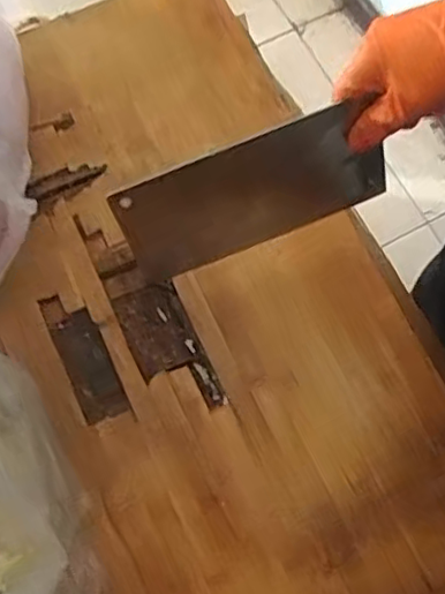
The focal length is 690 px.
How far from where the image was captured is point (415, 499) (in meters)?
0.562

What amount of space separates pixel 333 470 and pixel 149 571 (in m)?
0.177

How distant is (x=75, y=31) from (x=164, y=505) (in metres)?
0.502

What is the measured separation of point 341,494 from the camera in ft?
1.869

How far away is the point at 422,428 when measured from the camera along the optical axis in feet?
1.901

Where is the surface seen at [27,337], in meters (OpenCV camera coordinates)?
(-0.177, 0.038, 0.641)

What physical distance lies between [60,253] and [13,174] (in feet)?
0.352

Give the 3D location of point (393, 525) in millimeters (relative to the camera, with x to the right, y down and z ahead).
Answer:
(145, 193, 556)

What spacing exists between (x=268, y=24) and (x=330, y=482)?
160.5cm

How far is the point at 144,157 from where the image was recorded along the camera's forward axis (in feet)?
2.323

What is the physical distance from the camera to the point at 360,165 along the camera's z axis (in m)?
0.593

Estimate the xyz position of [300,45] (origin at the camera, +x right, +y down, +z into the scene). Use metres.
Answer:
(0.200, -0.627, 1.809)

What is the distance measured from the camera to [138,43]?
2.512 ft

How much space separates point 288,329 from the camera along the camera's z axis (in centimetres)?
61.5

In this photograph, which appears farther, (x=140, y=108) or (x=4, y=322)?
(x=140, y=108)

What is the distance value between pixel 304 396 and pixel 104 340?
7.51 inches

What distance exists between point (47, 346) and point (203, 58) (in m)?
0.343

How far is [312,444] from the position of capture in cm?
58.5

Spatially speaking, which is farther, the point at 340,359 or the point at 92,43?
the point at 92,43

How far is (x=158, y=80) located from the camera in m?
0.750

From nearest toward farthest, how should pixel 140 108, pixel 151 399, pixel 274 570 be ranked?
pixel 274 570 → pixel 151 399 → pixel 140 108

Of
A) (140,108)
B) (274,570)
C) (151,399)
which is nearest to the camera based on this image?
(274,570)

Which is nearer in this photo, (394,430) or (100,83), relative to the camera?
(394,430)
